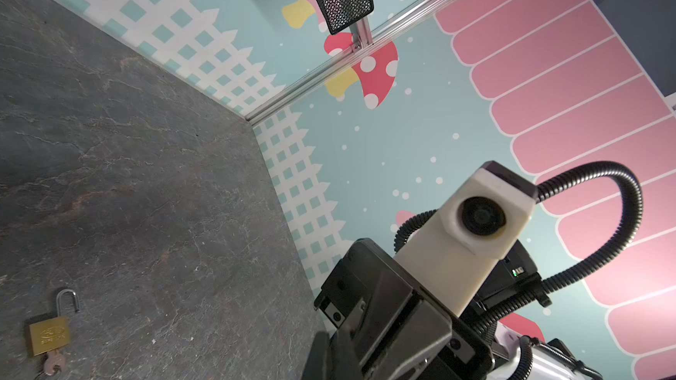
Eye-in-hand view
1. What is the depth gap between the gripper fingertips and the brass padlock, along the approach direction only? Roughly is fine. Spell it out.
Nine centimetres
2. Where's the brass padlock relative to the claw, left or right?
Left
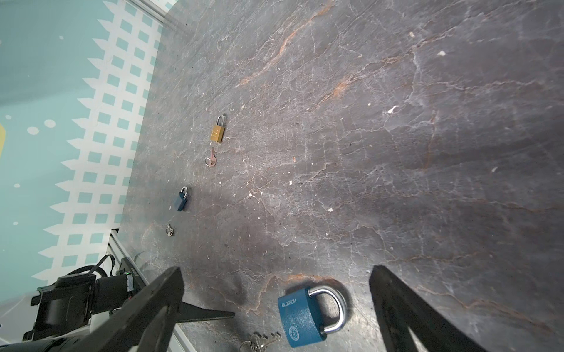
3. What is the depth gap between the gripper fingertips and the brass padlock located at [218, 128], along the approach direction only? Roughly is fine. Spell it out.
Twenty-five centimetres
4. Where's the brass padlock located at [218, 128] relative to the claw, left or right?
Left
